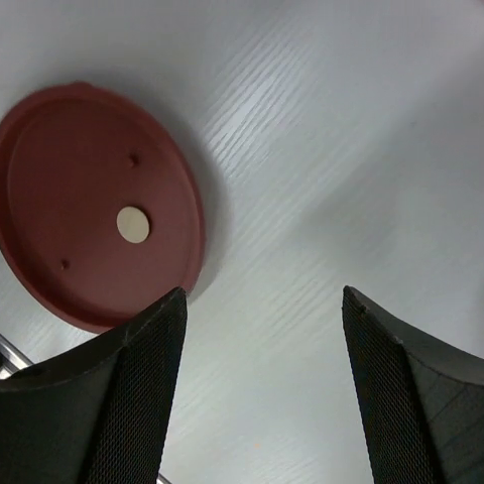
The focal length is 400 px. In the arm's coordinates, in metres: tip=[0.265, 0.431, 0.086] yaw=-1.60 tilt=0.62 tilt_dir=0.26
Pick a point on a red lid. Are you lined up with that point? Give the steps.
Red lid: pixel (78, 155)
Spot straight below the gripper: (289, 244)
Gap right in the image ≈ -0.121 m
Gap up in the image ≈ 0.048 m
Image right, in the arm's axes = (cos(yaw), sin(yaw)) = (cos(-1.60), sin(-1.60)) = (-0.029, -1.000)
Image up, in the arm's axes = (-sin(yaw), cos(yaw)) = (1.000, -0.029)
Move = gap right × image right + gap up × image up = -0.121 × (-0.029, -1.000) + 0.048 × (1.000, -0.029) = (0.052, 0.120) m
New position = tip + move = (0.265, 0.431) + (0.052, 0.120) = (0.317, 0.551) m
Distance to move = √(0.052² + 0.120²) = 0.131 m
Lined up (within 0.02 m)? 0.131 ≥ 0.02, so no
